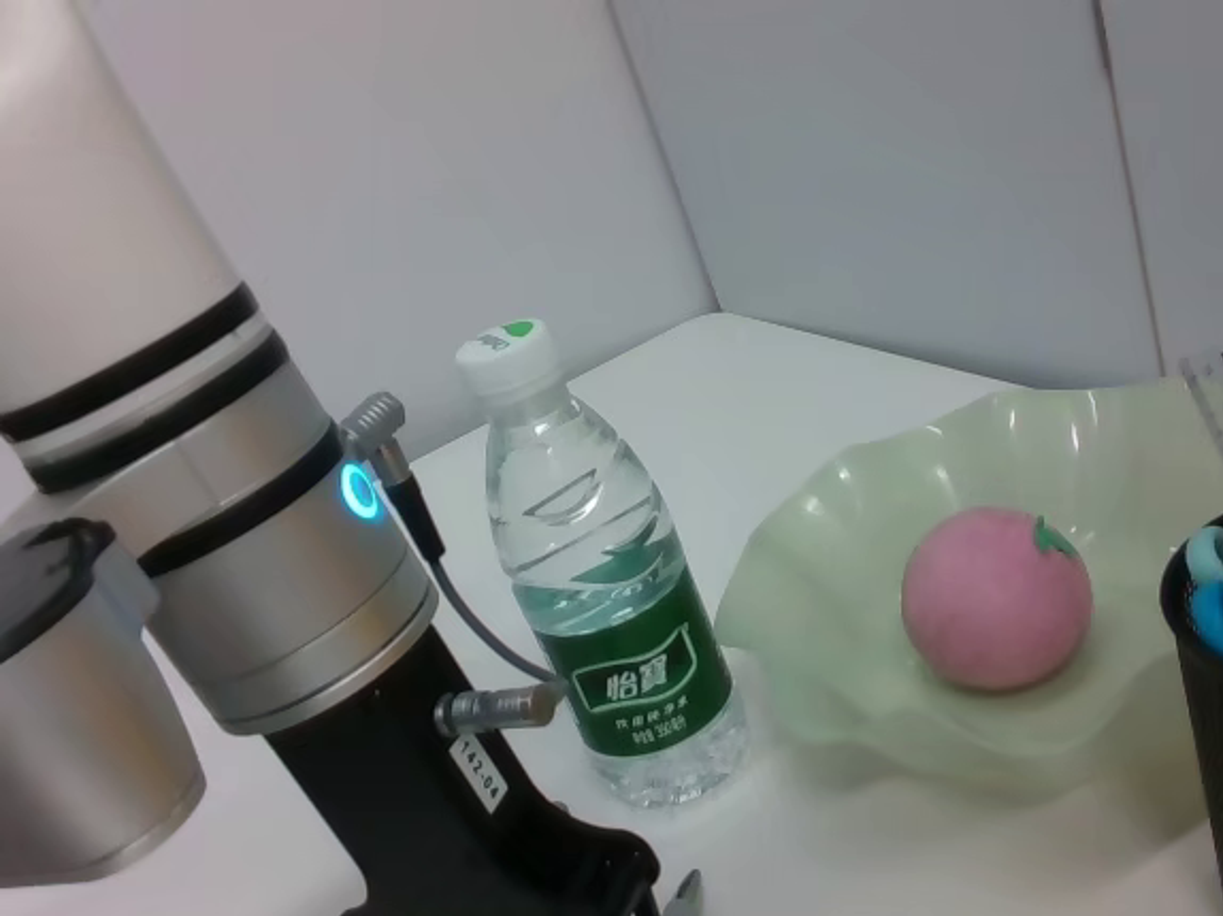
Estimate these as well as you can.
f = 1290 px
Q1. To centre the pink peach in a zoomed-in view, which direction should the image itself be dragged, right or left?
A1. left

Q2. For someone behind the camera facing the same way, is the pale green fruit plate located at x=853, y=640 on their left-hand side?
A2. no

